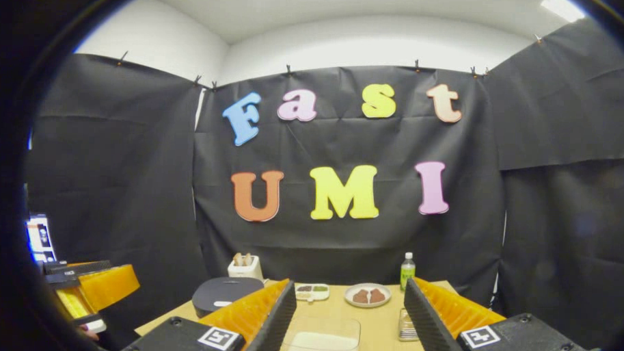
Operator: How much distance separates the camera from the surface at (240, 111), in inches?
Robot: The camera is 48.6 inches from the surface at (240, 111).
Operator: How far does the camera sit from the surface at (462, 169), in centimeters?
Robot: Maybe 98.4 centimeters.
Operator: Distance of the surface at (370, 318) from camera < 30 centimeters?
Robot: No
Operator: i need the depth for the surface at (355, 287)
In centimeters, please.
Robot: That's 86.1 centimeters.
